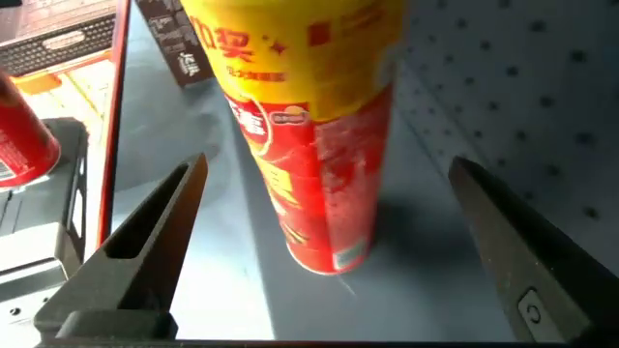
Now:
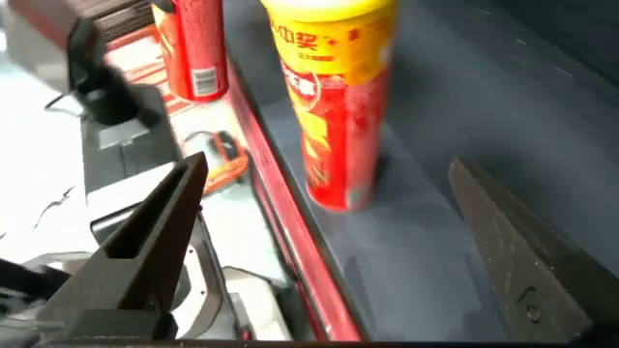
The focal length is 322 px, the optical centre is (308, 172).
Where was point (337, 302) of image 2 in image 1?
out of view
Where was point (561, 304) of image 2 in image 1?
on the gripper
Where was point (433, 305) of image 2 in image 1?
out of view
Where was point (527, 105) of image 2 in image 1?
[454, 253]
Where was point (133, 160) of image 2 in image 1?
[15, 214]
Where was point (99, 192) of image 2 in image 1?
out of view
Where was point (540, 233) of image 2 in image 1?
on the gripper
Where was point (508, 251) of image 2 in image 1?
on the gripper
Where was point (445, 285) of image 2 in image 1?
out of view
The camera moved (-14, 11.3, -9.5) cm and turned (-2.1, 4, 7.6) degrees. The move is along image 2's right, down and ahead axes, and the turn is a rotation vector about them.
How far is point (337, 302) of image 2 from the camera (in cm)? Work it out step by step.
Match in image 1: out of view, so can't triangulate
Estimated depth ≈ 27.5 cm
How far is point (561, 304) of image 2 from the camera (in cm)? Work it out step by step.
Match in image 1: it moves with the camera, so can't triangulate
Estimated depth ≈ 6.9 cm
